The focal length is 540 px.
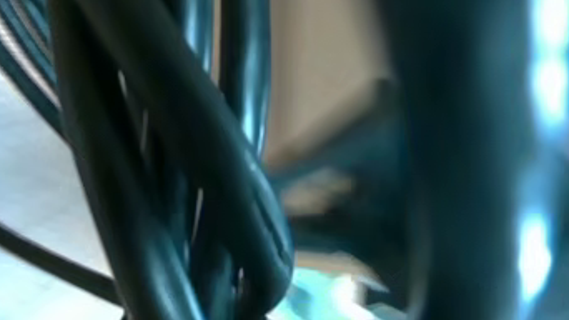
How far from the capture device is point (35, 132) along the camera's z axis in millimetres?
291

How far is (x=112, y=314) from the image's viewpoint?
40.3 centimetres

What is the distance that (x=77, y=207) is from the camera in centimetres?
34.2

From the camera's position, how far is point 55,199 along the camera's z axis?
1.041ft

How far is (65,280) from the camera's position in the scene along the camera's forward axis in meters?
0.316
